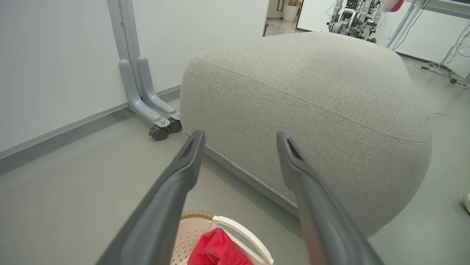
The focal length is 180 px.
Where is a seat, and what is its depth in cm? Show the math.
Position in the image: (312, 85)
Endpoints: (181, 85), (430, 157)
Size in pixels = √((430 − 181)² + (157 − 85)²) = 259 px
Real size ≈ 51.9 cm
Depth = focal length × real size / size in pixels = 180 × 51.9 / 259 = 36.1 cm
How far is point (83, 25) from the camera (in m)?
0.482
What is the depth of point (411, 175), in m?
0.263
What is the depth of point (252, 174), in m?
0.428
